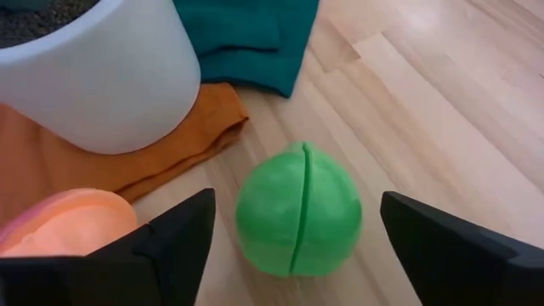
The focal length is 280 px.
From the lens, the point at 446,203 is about thirteen centimetres away.
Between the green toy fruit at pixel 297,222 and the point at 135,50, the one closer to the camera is the green toy fruit at pixel 297,222.
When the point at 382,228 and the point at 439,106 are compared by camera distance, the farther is the point at 439,106.
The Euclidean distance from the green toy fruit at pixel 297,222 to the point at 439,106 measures twelve centimetres.
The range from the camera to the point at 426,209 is nine centimetres.
